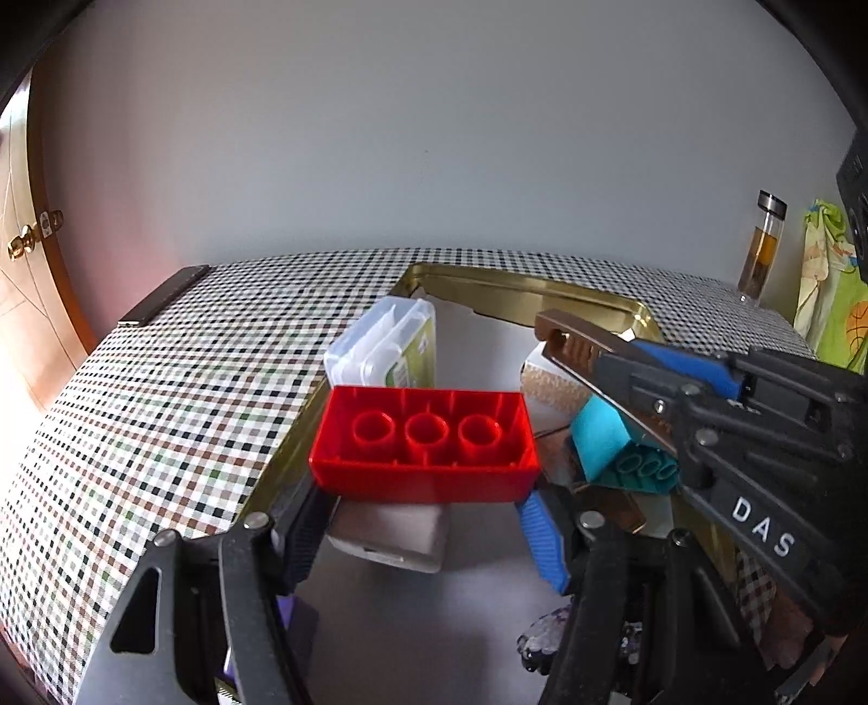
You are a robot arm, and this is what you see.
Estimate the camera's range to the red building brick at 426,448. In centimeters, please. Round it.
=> around 9 centimeters
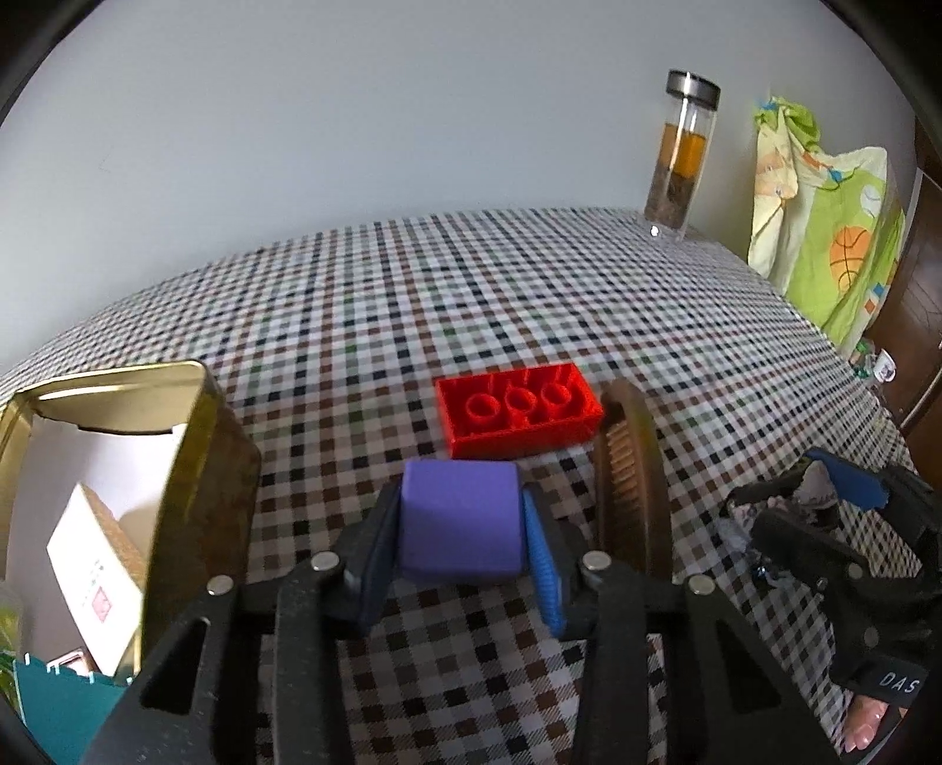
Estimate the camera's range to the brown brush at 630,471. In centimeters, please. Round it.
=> around 12 centimeters
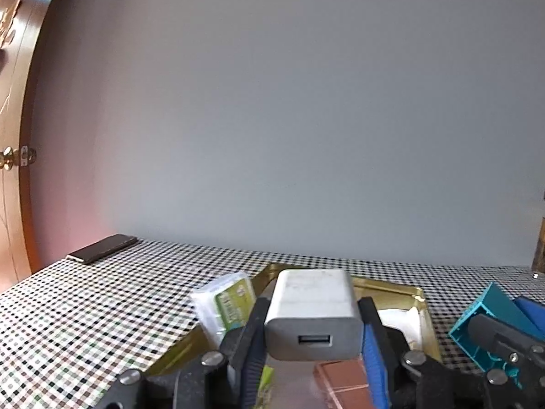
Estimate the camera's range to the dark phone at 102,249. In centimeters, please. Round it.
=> around 43 centimeters
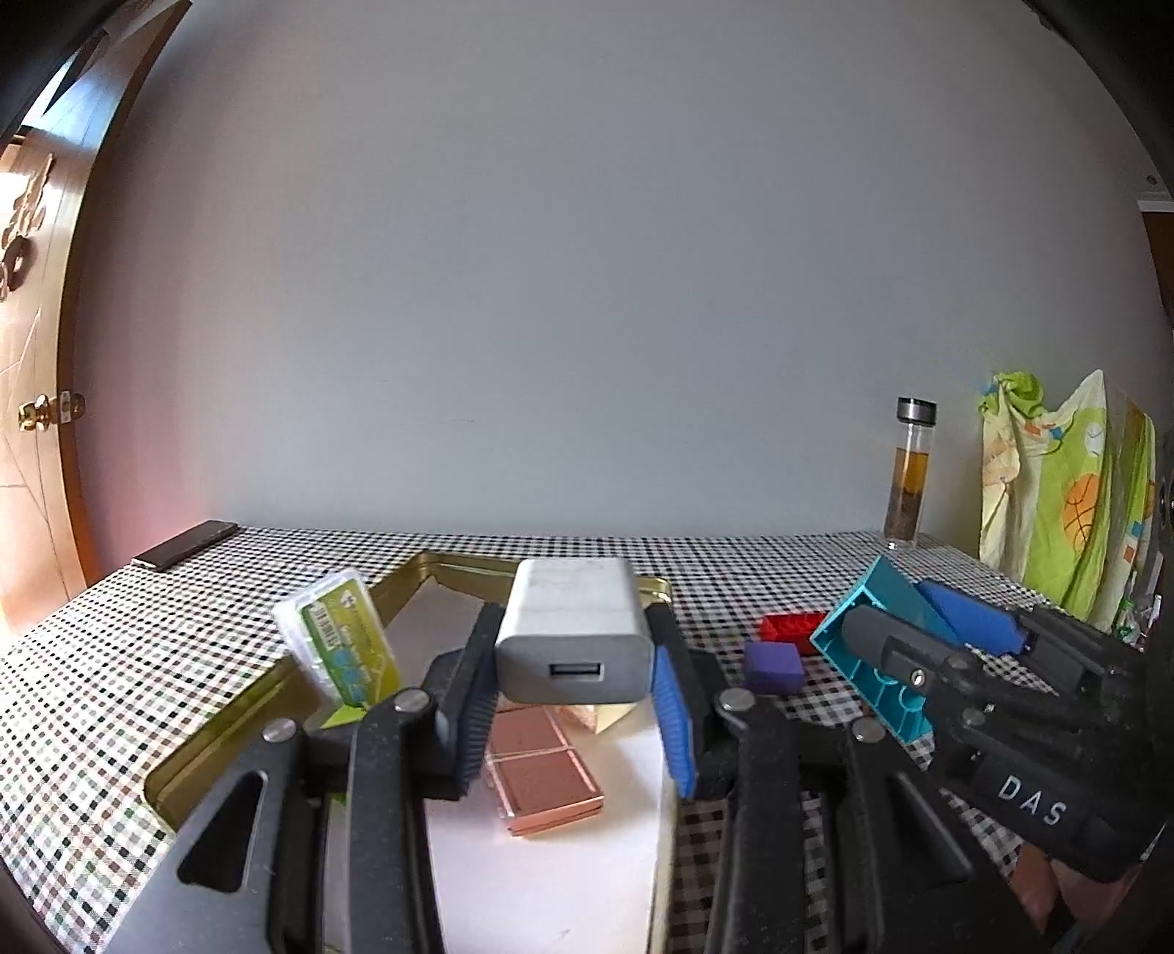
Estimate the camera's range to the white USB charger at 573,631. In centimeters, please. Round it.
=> around 10 centimeters
